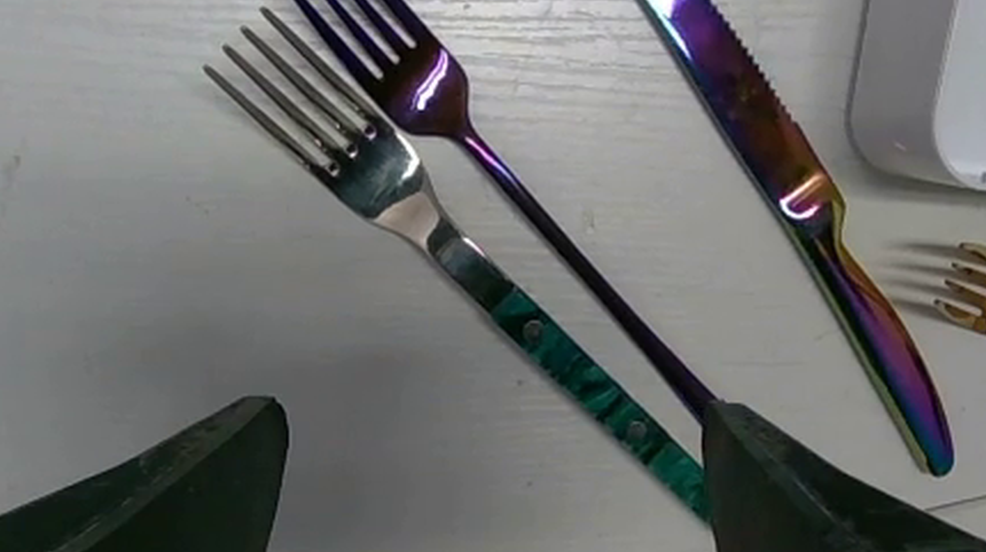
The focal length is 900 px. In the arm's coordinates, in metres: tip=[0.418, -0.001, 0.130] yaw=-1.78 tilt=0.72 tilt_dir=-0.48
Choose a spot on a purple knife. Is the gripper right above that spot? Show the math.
Purple knife: pixel (769, 140)
Spot straight below the gripper: (417, 304)
Error right in the picture ≈ 0.104 m
Error up in the picture ≈ 0.046 m
Picture right, in the arm's axes = (cos(yaw), sin(yaw)) = (cos(-1.78), sin(-1.78)) = (-0.208, -0.978)
Picture up, in the arm's axes = (-sin(yaw), cos(yaw)) = (0.978, -0.208)
Move = error right * picture right + error up * picture up = 0.104 * (-0.208, -0.978) + 0.046 * (0.978, -0.208) = (0.023, -0.111) m
Target = tip + move = (0.418, -0.001) + (0.023, -0.111) = (0.441, -0.112) m
Length of the move = sqrt(0.023^2 + (-0.111)^2) = 0.113 m
Lined up (within 0.02 m)? 0.113 >= 0.02, so no
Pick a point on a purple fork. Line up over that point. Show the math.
Purple fork: pixel (425, 95)
Spot straight below the gripper: (417, 304)
Error right in the picture ≈ 0.003 m
Error up in the picture ≈ 0.058 m
Picture right, in the arm's axes = (cos(yaw), sin(yaw)) = (cos(-1.78), sin(-1.78)) = (-0.208, -0.978)
Picture up, in the arm's axes = (-sin(yaw), cos(yaw)) = (0.978, -0.208)
Move = error right * picture right + error up * picture up = 0.003 * (-0.208, -0.978) + 0.058 * (0.978, -0.208) = (0.056, -0.015) m
Target = tip + move = (0.418, -0.001) + (0.056, -0.015) = (0.474, -0.016) m
Length of the move = sqrt(0.056^2 + (-0.015)^2) = 0.058 m
Lined up before the move (within 0.02 m)? 0.058 >= 0.02, so no
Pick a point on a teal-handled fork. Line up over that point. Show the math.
Teal-handled fork: pixel (379, 186)
Spot straight below the gripper: (417, 304)
Error right in the picture ≈ -0.010 m
Error up in the picture ≈ 0.034 m
Picture right, in the arm's axes = (cos(yaw), sin(yaw)) = (cos(-1.78), sin(-1.78)) = (-0.208, -0.978)
Picture up, in the arm's axes = (-sin(yaw), cos(yaw)) = (0.978, -0.208)
Move = error right * picture right + error up * picture up = -0.010 * (-0.208, -0.978) + 0.034 * (0.978, -0.208) = (0.035, 0.003) m
Target = tip + move = (0.418, -0.001) + (0.035, 0.003) = (0.453, 0.002) m
Length of the move = sqrt(0.035^2 + 0.003^2) = 0.035 m
Lined up before the move (within 0.02 m)? 0.035 >= 0.02, so no
